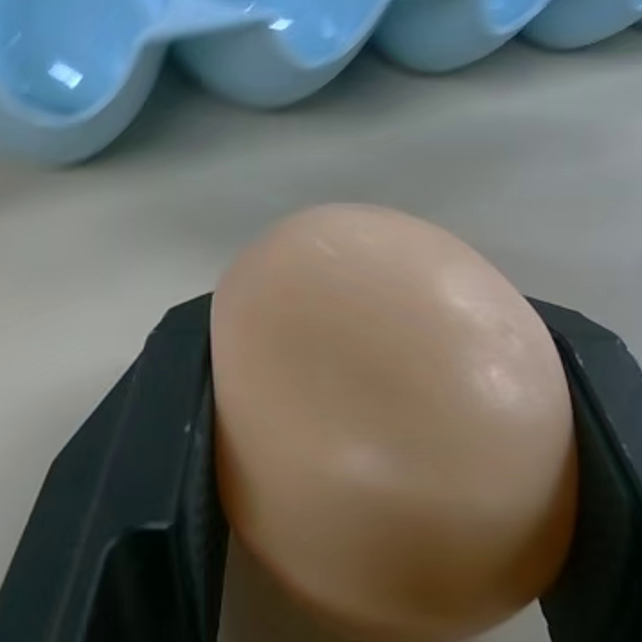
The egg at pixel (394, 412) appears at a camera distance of 0.066 m.
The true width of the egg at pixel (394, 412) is 0.034 m.
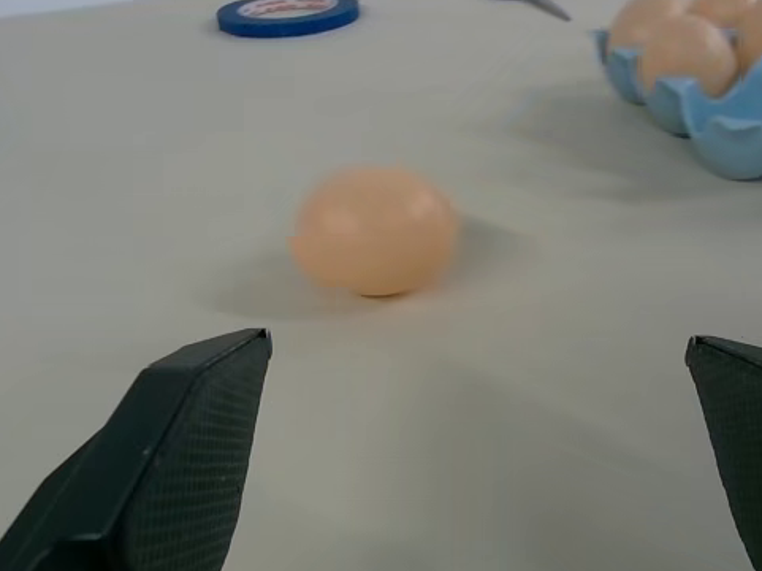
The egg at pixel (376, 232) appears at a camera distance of 0.191 m.
